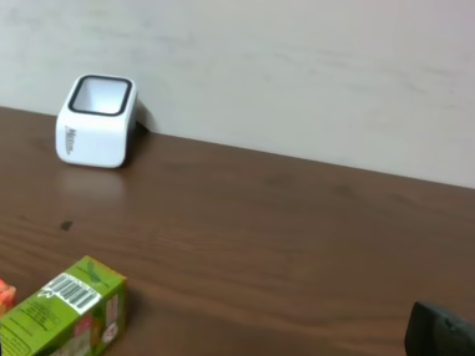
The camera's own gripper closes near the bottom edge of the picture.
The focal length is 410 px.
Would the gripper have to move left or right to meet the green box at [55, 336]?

left

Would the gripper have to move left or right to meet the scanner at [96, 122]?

left

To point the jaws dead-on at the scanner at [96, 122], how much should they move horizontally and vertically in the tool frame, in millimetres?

left: 118, down: 47

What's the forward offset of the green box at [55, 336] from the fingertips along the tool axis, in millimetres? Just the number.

94

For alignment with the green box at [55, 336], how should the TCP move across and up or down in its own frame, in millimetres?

left: 76, down: 88

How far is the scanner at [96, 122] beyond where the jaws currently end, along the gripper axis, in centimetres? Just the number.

39.6

